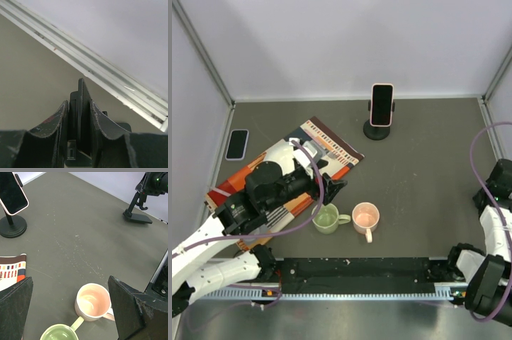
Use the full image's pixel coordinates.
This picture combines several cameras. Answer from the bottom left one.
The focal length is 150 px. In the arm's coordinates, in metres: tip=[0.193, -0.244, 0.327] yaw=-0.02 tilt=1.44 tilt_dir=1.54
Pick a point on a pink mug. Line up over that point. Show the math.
Pink mug: at (93, 302)
Spot straight below the gripper: (64, 326)
Offset right in the picture ≈ 0.086 m
Offset up in the picture ≈ 0.069 m
Picture right, in the arm's axes = (cos(yaw), sin(yaw)) = (cos(-0.02), sin(-0.02)) = (1.000, -0.020)
Picture up, in the arm's axes = (-sin(yaw), cos(yaw)) = (0.020, 1.000)
Move = offset right × picture right + offset up × picture up = 0.086 × (1.000, -0.020) + 0.069 × (0.020, 1.000) = (0.087, 0.067) m
New position = tip + move = (0.193, -0.244) + (0.087, 0.067) = (0.280, -0.177) m
Distance to move = √(0.087² + 0.067²) = 0.110 m
Lined up to begin with (within 0.02 m)? 0.110 ≥ 0.02, so no
